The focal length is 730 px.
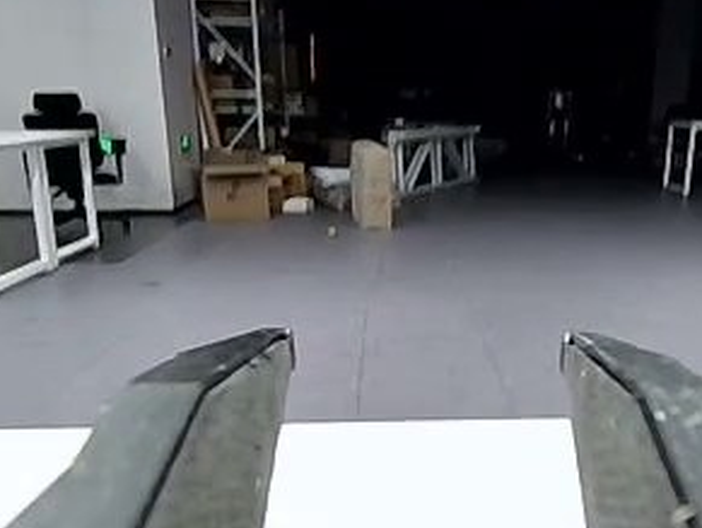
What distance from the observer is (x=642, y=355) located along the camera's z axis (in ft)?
0.25

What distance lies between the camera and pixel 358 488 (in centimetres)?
40.1

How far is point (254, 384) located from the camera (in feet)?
0.28

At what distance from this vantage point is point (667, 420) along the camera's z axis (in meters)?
0.07

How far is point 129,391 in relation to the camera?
0.08m

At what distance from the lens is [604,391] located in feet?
0.25

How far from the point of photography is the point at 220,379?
0.08 meters

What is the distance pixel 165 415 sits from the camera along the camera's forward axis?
72 mm

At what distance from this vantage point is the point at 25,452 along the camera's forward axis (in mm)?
465
